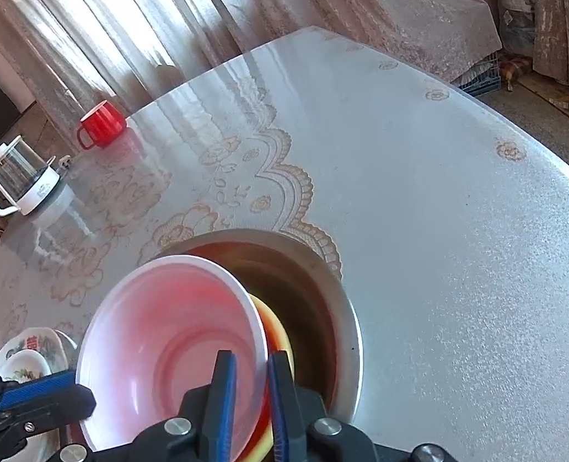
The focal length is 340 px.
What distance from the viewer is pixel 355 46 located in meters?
0.50

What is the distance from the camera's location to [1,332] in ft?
1.16

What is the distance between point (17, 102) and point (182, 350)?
224.7 cm

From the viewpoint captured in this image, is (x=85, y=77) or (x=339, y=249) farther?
(x=85, y=77)

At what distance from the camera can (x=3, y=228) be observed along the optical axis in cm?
190.5

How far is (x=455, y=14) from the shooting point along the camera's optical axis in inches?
51.11

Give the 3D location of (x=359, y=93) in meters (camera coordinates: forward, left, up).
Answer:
(0.373, -0.091, 0.163)

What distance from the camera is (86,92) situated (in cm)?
158.0

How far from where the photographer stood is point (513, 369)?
0.13 meters

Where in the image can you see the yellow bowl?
(278, 332)

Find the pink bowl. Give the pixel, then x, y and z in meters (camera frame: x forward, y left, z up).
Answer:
(171,354), at (0.168, 0.061, -0.067)

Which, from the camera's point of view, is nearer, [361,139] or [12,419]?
[12,419]

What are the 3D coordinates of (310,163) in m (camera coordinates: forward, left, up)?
(0.310, -0.025, 0.063)

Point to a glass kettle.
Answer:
[22, 183]

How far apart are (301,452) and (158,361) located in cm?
12.6

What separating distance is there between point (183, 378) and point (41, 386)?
0.261ft

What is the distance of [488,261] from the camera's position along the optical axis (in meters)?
0.17

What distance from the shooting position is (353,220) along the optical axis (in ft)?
0.79

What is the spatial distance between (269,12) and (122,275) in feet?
5.45

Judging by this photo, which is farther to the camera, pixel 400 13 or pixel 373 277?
pixel 400 13
